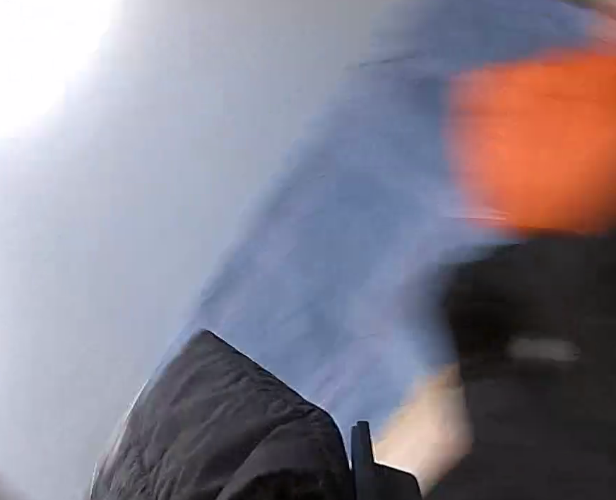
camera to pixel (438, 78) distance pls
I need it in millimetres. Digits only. 992
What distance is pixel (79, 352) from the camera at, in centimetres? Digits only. 122.8
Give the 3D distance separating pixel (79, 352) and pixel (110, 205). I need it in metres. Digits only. 0.462
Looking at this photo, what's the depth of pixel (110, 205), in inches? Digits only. 47.8
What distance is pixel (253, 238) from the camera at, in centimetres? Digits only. 107.4
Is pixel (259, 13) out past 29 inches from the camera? yep
